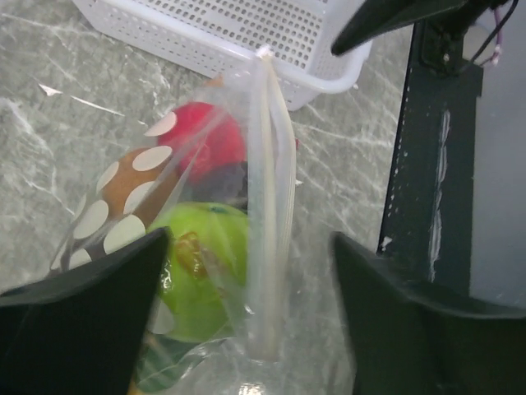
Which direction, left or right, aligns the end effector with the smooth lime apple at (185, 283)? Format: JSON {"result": "left"}
